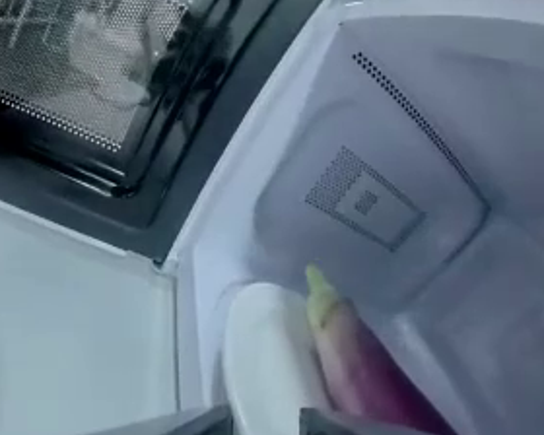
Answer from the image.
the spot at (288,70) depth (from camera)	172 mm.
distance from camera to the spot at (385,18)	119 mm.
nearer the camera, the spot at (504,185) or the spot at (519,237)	The spot at (504,185).
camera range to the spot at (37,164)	174 mm.
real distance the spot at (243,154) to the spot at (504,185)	207 mm.
